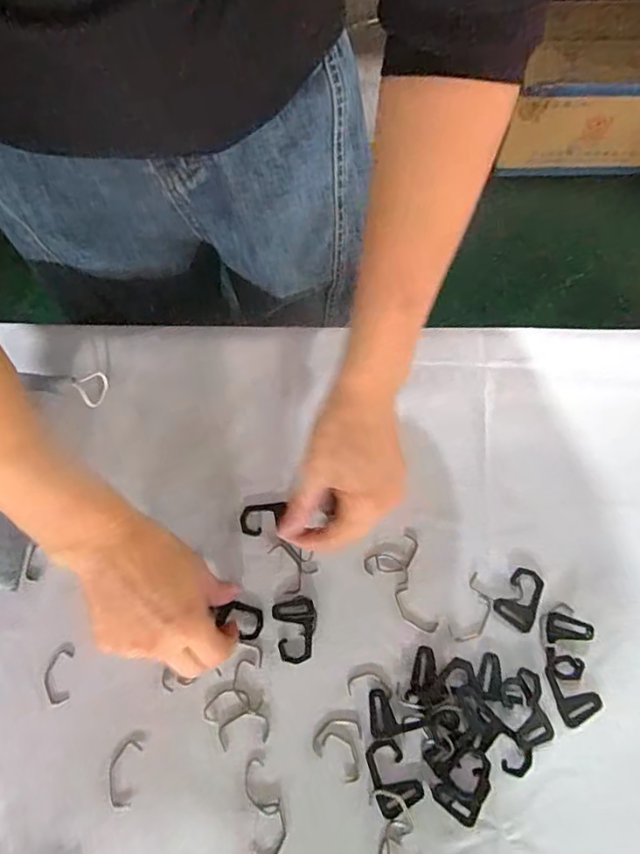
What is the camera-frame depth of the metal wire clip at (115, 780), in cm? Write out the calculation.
Edge pixels: (133, 732), (115, 810)
Actual size across the line of sight: about 5.2 cm
Apparent size = sqrt((133 - 115)^2 + (810 - 732)^2) = 80 px
Focal length: about 540 px
Distance from the camera = focal length * actual size / apparent size = 540 * 5.2 / 80 = 35.1 cm
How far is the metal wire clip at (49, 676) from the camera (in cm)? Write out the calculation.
Edge pixels: (61, 644), (54, 706)
Actual size across the line of sight: about 4.3 cm
Apparent size = sqrt((61 - 54)^2 + (706 - 644)^2) = 62 px
Distance from the camera = focal length * actual size / apparent size = 540 * 4.3 / 62 = 37.5 cm
